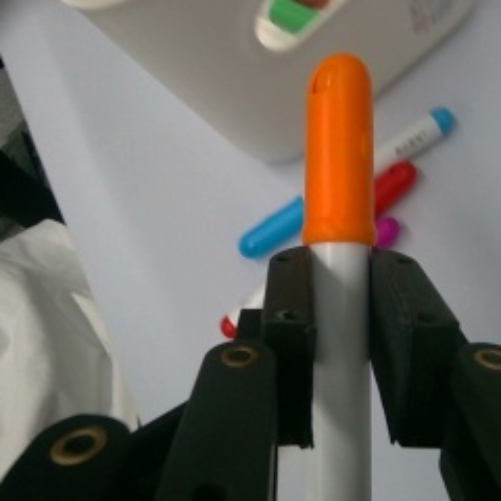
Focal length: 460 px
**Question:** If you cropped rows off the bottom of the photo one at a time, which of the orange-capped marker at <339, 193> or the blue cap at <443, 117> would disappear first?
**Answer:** the orange-capped marker

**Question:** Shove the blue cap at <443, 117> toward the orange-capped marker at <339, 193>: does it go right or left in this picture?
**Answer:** left

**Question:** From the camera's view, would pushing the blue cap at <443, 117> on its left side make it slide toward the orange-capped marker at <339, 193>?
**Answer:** no

